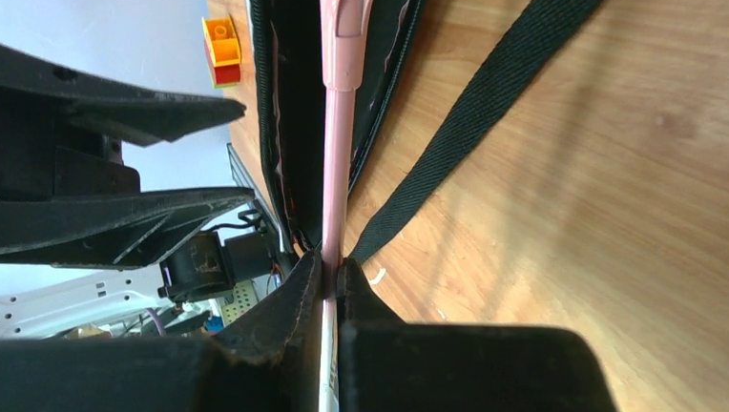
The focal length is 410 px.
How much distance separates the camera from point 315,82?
19.0cm

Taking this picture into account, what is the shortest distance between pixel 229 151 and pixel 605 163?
760 millimetres

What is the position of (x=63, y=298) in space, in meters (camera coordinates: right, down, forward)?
(-0.339, 0.105, 0.442)

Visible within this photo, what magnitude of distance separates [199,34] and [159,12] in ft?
0.210

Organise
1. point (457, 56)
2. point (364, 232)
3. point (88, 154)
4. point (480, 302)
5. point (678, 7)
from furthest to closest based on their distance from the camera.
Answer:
point (364, 232) > point (88, 154) > point (480, 302) > point (457, 56) > point (678, 7)

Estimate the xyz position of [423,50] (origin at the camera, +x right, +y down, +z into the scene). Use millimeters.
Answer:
(24, -65, 173)

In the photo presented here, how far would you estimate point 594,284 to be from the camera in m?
0.125

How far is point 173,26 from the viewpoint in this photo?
638mm

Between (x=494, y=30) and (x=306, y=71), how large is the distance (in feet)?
0.274

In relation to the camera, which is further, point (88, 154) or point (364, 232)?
point (364, 232)

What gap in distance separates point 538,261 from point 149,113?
18.9 centimetres

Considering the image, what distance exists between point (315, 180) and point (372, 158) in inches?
1.40

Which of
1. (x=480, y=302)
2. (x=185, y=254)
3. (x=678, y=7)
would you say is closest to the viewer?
(x=678, y=7)

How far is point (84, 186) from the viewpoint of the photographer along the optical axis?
20.2cm

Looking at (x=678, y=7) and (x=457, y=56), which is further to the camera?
(x=457, y=56)

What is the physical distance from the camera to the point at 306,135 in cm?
20.6

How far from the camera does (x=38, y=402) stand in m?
0.029

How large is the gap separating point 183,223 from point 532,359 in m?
0.212

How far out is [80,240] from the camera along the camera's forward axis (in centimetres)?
18.9

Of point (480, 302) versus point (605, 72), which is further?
point (480, 302)

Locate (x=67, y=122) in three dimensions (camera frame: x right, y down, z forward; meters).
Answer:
(-0.145, -0.041, 0.193)

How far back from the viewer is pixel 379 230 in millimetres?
249

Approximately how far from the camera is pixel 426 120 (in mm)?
183
